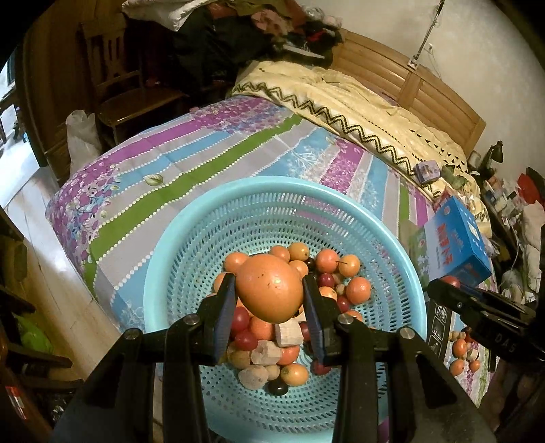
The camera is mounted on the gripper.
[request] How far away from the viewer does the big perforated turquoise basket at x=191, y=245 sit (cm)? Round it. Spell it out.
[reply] Twenty-three centimetres.
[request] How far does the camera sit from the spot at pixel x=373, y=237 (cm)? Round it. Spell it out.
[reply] Thirty-one centimetres.
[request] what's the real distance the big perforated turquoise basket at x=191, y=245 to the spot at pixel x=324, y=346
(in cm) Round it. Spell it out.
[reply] Twenty centimetres.
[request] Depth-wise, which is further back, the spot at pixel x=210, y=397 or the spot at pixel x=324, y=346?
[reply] The spot at pixel x=210, y=397.
